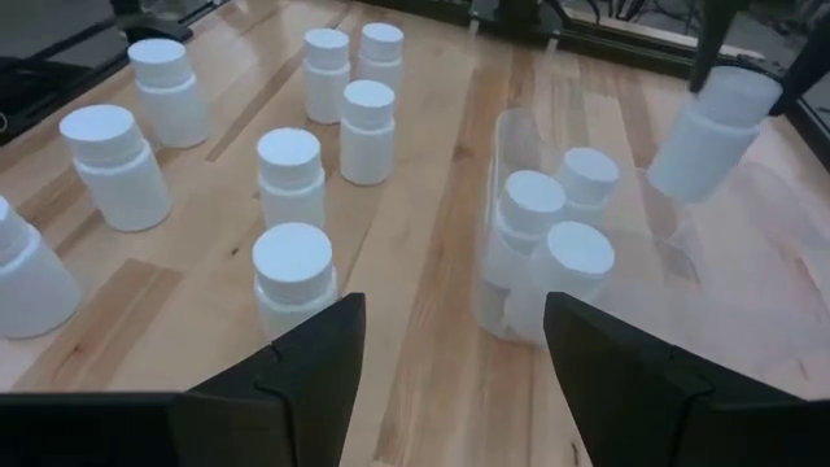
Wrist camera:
[INFO] nearer to end effector the cap located at (160,60) vs the bottle located at (113,161): bottle
